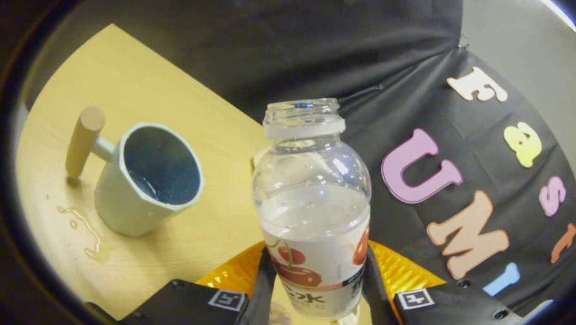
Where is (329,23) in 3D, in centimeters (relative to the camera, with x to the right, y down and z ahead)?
(14.2, -68.9, 68.8)

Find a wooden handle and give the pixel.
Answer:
[83,140]

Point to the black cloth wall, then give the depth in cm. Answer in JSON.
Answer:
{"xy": [306, 9], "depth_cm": 61.5}

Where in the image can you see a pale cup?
(148,180)

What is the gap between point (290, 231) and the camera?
9.3 cm

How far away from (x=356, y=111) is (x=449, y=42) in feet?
2.997

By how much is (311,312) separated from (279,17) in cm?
94.6

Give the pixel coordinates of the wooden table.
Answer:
(167, 91)

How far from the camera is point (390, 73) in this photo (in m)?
0.967

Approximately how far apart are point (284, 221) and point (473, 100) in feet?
3.855

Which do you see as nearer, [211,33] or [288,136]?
[288,136]

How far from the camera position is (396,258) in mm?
101

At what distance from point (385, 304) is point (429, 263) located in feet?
2.482

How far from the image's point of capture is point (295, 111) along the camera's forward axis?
9.3cm

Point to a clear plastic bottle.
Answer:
[312, 206]

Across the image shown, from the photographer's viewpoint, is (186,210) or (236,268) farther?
(186,210)

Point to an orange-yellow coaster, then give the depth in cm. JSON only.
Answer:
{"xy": [401, 272], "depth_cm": 8.5}

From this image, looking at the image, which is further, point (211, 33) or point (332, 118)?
point (211, 33)

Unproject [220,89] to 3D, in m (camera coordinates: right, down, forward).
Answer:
(-0.314, -0.372, 0.850)

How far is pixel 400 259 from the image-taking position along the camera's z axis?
9.8cm

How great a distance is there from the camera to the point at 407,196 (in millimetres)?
702

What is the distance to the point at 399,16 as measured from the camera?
25.83 inches

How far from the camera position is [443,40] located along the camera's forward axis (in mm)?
796
